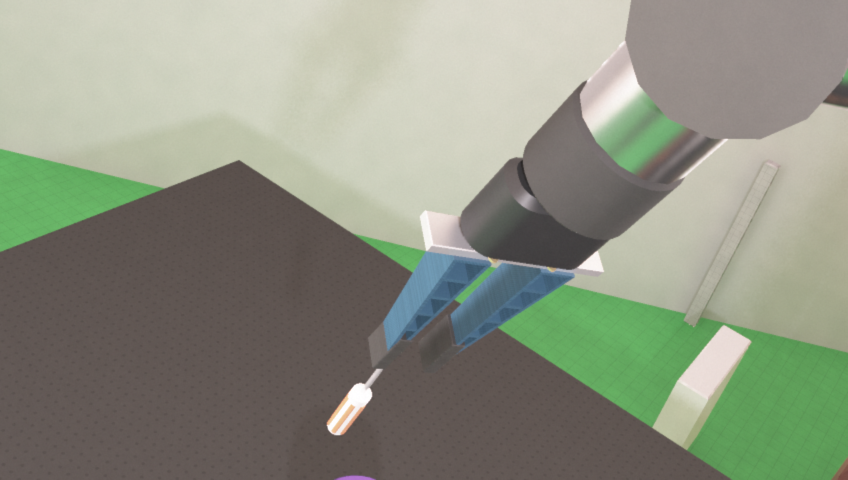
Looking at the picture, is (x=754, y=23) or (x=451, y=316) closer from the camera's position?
(x=754, y=23)

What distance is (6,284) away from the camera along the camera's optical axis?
1.05 m

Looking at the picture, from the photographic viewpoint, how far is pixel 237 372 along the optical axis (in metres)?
1.03

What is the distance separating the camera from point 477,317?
502mm

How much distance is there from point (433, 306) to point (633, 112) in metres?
0.17

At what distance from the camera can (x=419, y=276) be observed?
1.552 ft

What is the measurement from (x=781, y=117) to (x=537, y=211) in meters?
0.12

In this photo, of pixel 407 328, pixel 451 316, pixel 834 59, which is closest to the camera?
pixel 834 59

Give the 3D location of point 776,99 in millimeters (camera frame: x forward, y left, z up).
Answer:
(310, -117, 46)

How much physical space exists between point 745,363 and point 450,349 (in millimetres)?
2607

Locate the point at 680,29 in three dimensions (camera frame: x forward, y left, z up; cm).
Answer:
(31.6, -8.6, 7.1)

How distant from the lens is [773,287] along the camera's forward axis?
2979 mm

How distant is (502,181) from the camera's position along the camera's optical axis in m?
0.41

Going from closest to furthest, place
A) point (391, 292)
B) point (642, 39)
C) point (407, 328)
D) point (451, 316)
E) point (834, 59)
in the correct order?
point (834, 59) < point (642, 39) < point (407, 328) < point (451, 316) < point (391, 292)

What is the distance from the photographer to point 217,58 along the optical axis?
267.3cm

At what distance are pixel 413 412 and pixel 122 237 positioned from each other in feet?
1.42

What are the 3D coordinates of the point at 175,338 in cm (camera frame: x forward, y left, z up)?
(105.0, 27.9, -11.0)

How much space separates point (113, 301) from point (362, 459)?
34.8 centimetres

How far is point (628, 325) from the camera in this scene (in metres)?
2.93

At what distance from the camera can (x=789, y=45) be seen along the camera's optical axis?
0.30 meters

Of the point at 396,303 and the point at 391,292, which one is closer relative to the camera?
the point at 396,303

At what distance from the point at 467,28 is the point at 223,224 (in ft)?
4.90

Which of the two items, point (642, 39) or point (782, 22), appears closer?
point (782, 22)
